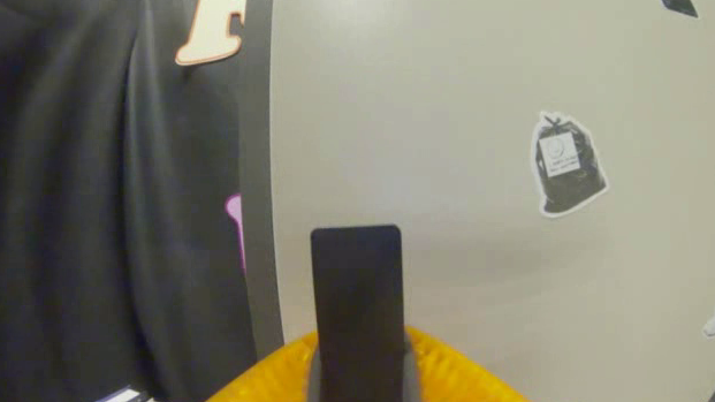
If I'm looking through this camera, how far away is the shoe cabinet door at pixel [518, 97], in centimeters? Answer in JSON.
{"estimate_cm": 15.8}
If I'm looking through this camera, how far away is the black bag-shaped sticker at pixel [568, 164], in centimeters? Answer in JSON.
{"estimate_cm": 15.9}
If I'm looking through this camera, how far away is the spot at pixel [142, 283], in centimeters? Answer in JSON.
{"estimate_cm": 72.2}
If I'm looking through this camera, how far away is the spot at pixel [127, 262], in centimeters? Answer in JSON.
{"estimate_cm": 71.8}
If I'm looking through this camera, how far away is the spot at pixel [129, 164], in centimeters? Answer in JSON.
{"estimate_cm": 73.3}
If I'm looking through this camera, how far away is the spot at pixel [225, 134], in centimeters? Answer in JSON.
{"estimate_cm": 75.1}
